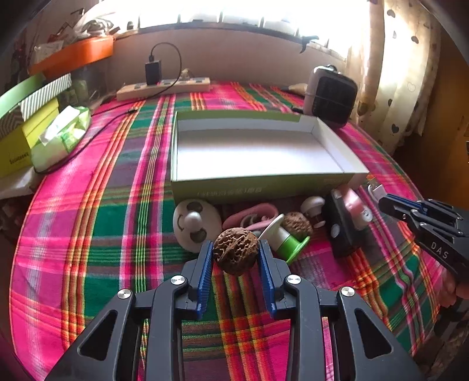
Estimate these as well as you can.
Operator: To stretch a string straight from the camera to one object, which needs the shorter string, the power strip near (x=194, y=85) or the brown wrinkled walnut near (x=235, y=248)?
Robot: the brown wrinkled walnut
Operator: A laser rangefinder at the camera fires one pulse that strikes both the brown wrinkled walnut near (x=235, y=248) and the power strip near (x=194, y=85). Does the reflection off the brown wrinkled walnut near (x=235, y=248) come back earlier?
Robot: yes
